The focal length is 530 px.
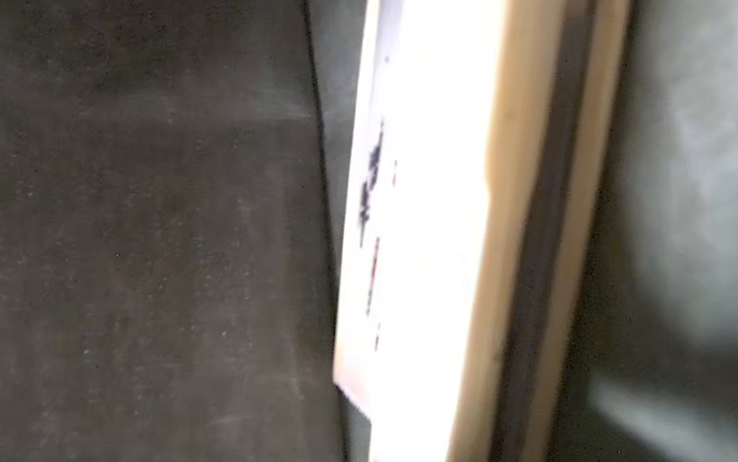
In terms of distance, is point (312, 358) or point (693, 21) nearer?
point (693, 21)

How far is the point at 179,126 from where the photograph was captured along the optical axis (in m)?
0.151

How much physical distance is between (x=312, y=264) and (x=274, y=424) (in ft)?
0.135

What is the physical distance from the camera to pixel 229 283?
14.1 centimetres

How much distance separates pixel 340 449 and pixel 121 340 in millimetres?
60

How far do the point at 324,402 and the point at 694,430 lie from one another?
9.7cm

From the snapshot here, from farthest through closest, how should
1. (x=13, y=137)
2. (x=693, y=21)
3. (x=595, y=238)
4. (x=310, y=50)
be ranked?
(x=310, y=50) > (x=13, y=137) > (x=595, y=238) > (x=693, y=21)

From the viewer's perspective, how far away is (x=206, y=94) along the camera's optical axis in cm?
15.9

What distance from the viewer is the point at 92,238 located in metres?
0.130

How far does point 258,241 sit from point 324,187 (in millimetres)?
28

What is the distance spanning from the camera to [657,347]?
0.223 feet

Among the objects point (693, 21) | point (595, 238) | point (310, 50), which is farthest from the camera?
point (310, 50)

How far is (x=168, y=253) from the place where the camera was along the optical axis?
5.37 inches

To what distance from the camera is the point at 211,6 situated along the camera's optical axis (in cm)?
17.1

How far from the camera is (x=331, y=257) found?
157mm

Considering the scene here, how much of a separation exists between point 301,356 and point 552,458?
0.072 m

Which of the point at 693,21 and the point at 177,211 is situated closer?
the point at 693,21

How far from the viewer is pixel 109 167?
13.8cm

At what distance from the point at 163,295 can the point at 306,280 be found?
0.037 meters

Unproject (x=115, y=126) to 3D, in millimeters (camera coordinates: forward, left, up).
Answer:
(143, 66, 26)

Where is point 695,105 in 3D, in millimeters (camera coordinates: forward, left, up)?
(58, -38, 13)

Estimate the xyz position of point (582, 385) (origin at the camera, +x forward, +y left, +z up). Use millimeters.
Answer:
(83, -34, -23)

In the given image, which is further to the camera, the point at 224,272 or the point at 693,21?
the point at 224,272
